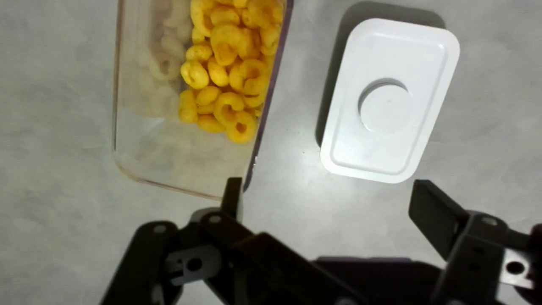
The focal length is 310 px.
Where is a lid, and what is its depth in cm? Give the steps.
Location: (401, 55)
Edges: (367, 178), (409, 23)
Span in the image = sqrt((409 - 367)**2 + (178 - 23)**2) = 161 px
Real span ~ 16.9 cm
Distance from the camera = focal length * real span / span in the image = 310 * 16.9 / 161 = 32.5 cm
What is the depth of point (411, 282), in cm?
8.7
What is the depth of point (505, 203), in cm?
38.3
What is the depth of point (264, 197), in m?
0.407
